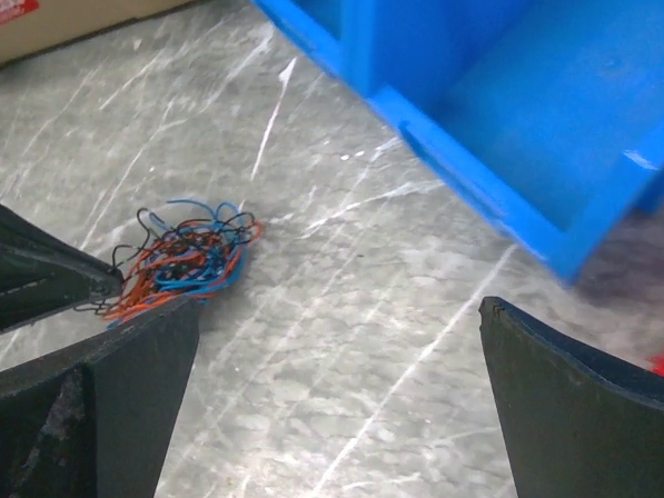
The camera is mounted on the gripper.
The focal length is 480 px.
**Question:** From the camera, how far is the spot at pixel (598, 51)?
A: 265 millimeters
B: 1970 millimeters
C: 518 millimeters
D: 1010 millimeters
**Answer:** A: 265 millimeters

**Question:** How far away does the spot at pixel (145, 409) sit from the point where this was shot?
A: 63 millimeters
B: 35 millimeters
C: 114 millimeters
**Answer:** C: 114 millimeters

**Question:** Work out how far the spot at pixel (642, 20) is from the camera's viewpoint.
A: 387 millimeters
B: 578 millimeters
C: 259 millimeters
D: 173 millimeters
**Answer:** C: 259 millimeters

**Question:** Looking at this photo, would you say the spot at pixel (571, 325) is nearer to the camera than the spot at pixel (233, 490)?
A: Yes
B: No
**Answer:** A: Yes

